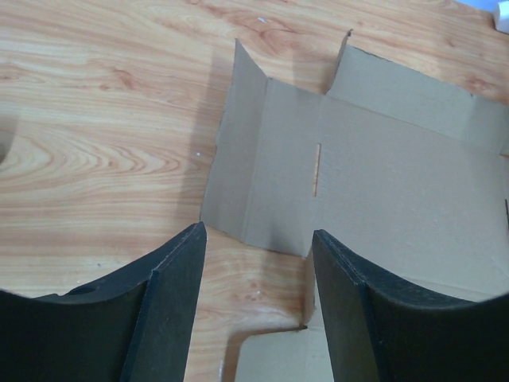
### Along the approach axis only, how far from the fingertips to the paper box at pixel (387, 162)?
170 millimeters.

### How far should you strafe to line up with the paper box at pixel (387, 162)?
Right: 140 millimeters.

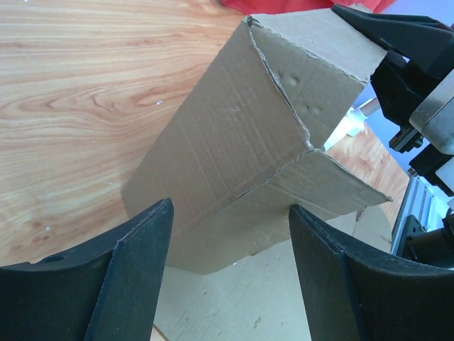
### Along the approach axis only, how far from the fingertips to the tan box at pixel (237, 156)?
9 millimeters.

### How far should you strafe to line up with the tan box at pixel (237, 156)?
Right: 3 millimeters.

